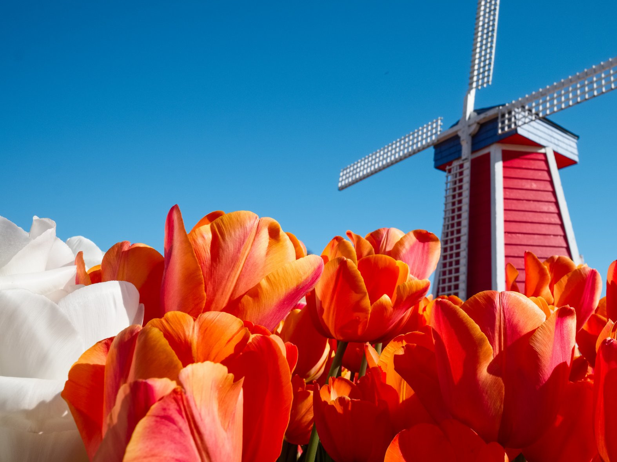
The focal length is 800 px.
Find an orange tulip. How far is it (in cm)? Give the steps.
Position in the image: (494, 366)
Endpoints: (396, 366), (569, 364)
Span in pixels = √((569 - 396)² + (366 - 364)²) = 173 px
Actual span ≈ 7.0 cm
Depth = focal length · actual span / span in pixels = 800 · 7.0 / 173 = 32.4 cm
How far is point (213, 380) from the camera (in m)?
0.252
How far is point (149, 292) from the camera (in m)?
0.351
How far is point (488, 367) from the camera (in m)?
0.321
